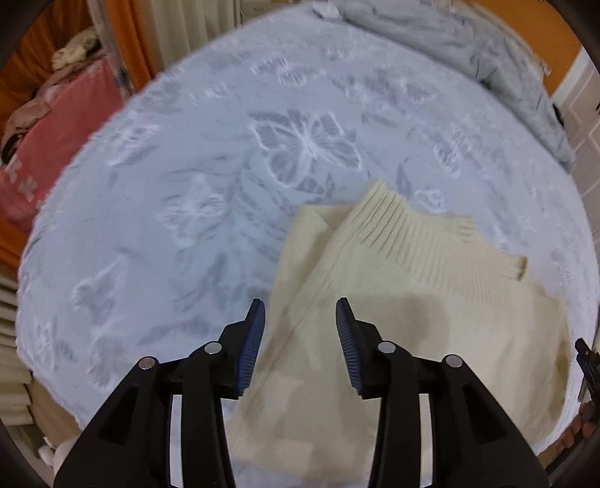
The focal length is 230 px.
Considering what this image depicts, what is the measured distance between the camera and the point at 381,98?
322mm

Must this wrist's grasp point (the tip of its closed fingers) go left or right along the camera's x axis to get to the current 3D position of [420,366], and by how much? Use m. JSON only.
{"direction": "right", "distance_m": 0.045}

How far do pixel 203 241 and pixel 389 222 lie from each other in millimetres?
168

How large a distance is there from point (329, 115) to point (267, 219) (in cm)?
18.5

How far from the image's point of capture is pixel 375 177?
246 mm

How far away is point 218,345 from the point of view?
0.07m

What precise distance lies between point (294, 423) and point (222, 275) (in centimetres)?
13.6

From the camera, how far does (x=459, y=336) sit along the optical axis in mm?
164

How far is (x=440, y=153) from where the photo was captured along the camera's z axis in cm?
28.7

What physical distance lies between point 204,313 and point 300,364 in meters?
0.09

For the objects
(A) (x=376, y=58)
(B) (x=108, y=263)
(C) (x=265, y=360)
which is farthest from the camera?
(A) (x=376, y=58)

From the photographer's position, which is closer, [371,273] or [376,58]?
[371,273]

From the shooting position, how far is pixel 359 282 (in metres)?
0.17

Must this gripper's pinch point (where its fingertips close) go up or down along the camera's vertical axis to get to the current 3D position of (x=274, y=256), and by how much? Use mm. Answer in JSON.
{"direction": "up", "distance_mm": 24}

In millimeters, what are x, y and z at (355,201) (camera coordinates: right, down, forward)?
(58, -44, 231)

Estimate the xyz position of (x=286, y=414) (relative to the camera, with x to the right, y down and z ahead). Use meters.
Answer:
(-0.010, 0.130, 0.141)

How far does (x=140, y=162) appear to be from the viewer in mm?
223

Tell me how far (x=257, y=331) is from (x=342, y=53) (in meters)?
0.57

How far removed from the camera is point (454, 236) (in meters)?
0.21

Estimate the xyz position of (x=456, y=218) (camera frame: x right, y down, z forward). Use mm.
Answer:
(179, -29, 218)

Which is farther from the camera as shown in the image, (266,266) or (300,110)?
(300,110)

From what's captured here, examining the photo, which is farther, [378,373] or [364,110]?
[364,110]

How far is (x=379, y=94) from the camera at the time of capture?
1.075 ft

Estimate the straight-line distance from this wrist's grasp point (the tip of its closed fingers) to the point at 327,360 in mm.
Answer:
63

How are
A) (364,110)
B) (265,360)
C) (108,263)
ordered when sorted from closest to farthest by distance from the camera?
(265,360) < (108,263) < (364,110)

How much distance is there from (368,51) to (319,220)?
55.2 cm

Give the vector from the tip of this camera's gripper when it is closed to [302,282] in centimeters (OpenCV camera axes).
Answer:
(0.2, -0.5, 4.4)
